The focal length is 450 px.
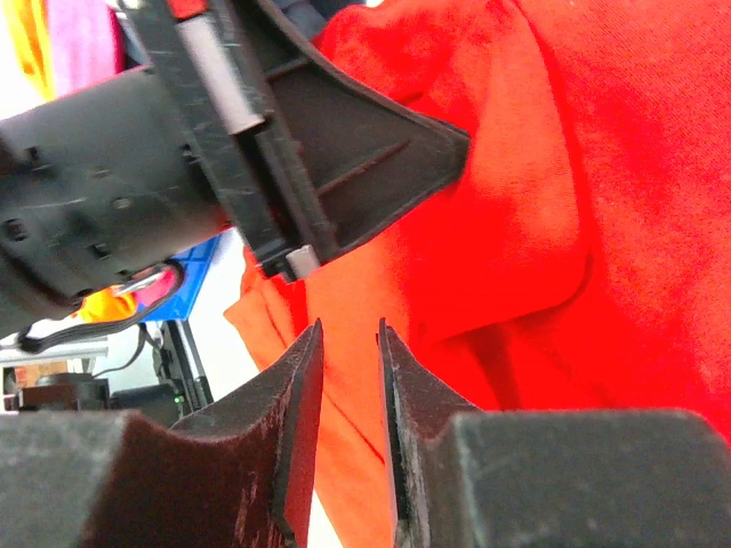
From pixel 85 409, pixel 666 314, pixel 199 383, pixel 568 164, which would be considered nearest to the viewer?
pixel 666 314

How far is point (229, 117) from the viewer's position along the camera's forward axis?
4.75 inches

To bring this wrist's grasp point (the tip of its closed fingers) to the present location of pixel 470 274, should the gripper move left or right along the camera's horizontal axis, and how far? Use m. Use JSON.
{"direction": "right", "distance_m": 0.048}

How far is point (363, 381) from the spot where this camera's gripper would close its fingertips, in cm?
9.9

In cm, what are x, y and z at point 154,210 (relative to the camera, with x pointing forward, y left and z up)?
(12.8, 6.2, 1.9)

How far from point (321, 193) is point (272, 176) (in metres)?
0.020

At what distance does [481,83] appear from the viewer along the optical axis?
0.183 metres

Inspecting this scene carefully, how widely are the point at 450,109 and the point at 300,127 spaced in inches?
3.06

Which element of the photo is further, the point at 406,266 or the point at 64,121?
the point at 406,266

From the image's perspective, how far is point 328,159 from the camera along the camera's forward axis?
0.157 metres

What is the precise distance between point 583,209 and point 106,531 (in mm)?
159

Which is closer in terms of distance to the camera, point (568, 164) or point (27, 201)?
point (27, 201)

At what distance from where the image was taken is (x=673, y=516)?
30mm

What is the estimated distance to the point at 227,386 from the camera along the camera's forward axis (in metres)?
0.387

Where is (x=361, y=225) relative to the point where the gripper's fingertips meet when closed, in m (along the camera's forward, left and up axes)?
(0.016, -0.003, 0.038)

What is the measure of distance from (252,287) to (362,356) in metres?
0.119

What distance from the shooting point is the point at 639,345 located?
14.2 cm

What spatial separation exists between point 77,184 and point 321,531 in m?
0.250

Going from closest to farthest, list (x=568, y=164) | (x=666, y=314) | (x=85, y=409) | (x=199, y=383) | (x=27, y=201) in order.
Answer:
(x=27, y=201), (x=666, y=314), (x=568, y=164), (x=85, y=409), (x=199, y=383)

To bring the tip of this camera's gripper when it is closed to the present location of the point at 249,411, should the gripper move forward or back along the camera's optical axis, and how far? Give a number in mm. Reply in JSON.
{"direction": "back", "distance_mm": 68}

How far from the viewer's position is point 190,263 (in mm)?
400

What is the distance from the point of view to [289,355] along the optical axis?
11.7cm

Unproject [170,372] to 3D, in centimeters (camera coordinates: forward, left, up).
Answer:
(48.0, 21.3, -10.4)

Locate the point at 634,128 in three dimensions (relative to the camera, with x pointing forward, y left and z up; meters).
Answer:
(0.143, -0.086, 0.048)

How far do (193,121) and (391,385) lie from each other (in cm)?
8.3

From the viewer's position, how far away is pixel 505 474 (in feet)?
0.104

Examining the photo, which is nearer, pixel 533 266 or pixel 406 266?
pixel 533 266
